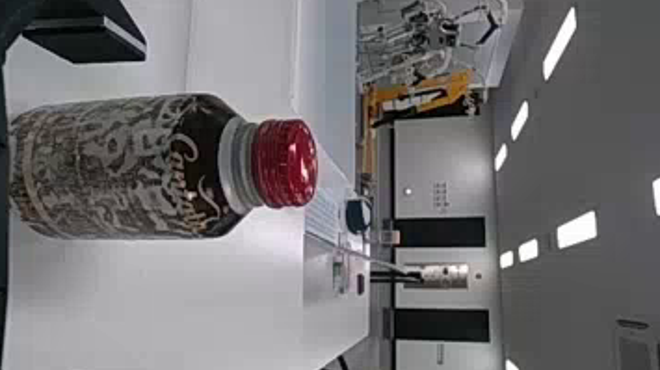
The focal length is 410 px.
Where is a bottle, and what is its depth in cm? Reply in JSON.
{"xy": [131, 168], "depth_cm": 15.4}
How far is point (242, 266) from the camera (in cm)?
41.0
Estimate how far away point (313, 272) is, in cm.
104.4
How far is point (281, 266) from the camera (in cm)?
52.1
